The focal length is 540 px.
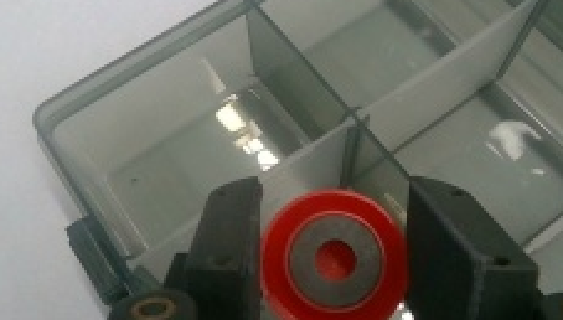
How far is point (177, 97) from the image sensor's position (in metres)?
0.161

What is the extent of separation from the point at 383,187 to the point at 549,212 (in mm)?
58

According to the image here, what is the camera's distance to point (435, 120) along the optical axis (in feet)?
0.559

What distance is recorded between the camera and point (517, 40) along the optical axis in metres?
0.157

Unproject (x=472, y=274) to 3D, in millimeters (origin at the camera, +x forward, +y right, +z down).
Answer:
(68, 25, 15)

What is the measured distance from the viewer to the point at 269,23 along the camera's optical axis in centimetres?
14.1

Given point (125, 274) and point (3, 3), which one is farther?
point (3, 3)

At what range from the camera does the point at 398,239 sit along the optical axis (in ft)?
0.296

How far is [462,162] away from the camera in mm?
166

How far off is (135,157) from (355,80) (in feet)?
0.249

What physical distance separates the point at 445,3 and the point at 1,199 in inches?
6.36

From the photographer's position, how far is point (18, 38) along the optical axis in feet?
0.636

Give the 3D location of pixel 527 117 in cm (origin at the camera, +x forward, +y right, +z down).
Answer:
(17.2, 7.8, -1.3)

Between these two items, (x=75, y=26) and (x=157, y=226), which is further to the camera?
(x=75, y=26)

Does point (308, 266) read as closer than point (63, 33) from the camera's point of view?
Yes

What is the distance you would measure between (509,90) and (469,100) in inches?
0.54

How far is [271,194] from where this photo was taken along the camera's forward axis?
13.2 centimetres

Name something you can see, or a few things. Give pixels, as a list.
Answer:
- red ring [333,264]
